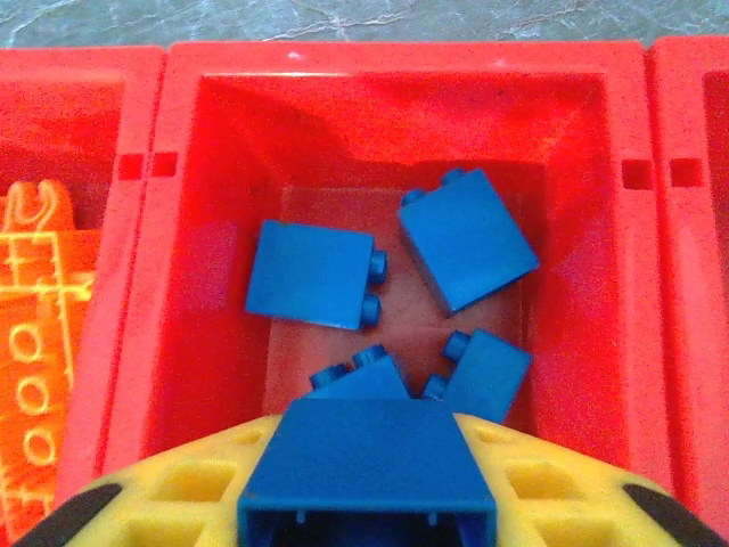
Depth to the blue lego at x=469, y=247, please. Reply in plain English. It's 14.4cm away.
how far away is the blue brick at x=350, y=473 from the camera in this shot
Reply in plain English. Roughly 6.2cm.
If you measured straight from the blue brick at x=350, y=473 to the blue lego at x=469, y=247 with a ruler, what would you get? Reply in plain English. Roughly 9.7cm.
